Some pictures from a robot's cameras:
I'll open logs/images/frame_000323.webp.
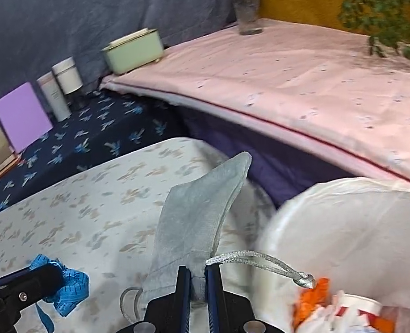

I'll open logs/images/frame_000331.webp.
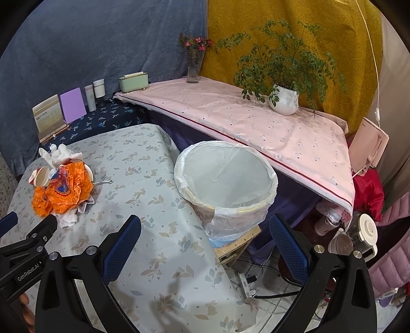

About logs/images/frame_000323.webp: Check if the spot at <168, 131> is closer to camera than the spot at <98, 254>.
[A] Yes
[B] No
B
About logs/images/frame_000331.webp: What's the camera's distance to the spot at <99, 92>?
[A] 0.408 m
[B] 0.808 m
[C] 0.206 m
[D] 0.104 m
B
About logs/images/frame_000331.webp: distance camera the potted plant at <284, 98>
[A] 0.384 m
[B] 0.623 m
B
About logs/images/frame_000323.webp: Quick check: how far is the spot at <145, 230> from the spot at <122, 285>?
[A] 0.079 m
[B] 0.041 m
A
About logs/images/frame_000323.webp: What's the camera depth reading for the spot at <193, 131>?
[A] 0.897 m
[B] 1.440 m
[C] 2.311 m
A
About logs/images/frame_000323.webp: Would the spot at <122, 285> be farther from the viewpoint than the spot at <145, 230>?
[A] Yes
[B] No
B
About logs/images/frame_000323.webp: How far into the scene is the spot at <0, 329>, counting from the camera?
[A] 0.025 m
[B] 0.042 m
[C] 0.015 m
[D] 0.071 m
D
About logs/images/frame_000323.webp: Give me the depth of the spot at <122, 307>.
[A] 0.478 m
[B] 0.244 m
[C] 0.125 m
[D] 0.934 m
B
